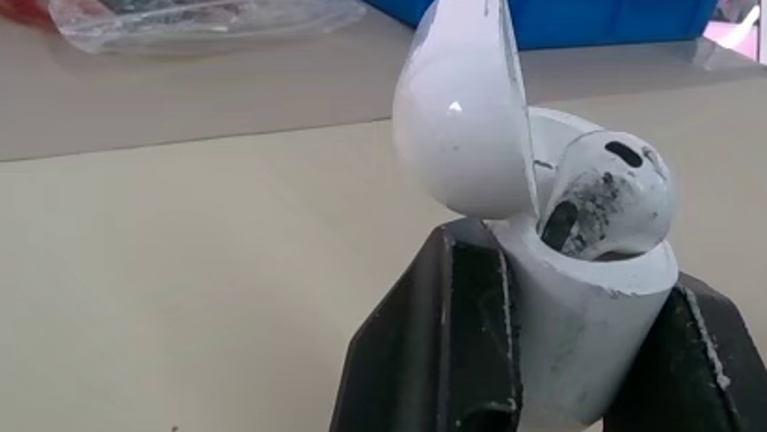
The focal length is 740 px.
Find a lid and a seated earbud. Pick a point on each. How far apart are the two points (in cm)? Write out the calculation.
Lid: at (460, 101), depth ≈ 6.3 cm
Seated earbud: at (615, 190), depth ≈ 7.5 cm
Offset across the image ≈ 1.7 cm
Depth offset = 7.5 − 6.3 = 1.2 cm
Straight-line distance = √(offset across the image² + depth offset²) = √(1.7² + 1.2²) = 2.1 cm
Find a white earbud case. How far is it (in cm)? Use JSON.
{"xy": [557, 310], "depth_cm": 7.2}
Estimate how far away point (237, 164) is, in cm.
29.6
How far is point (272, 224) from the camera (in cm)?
26.6
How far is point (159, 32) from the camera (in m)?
0.353
